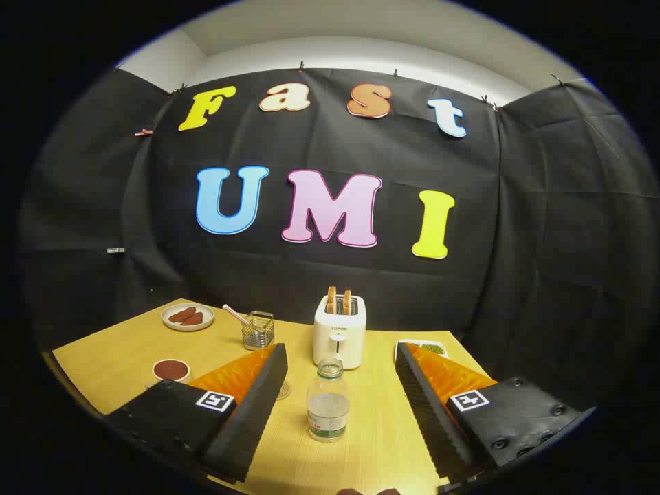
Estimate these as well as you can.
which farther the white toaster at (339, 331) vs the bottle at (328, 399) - the white toaster
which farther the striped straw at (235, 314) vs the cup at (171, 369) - the striped straw
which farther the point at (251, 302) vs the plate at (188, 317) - the point at (251, 302)
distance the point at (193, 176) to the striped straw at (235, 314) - 73.7 cm
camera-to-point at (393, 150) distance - 81.6 cm
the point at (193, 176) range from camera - 82.7 cm
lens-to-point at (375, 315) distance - 81.8 cm
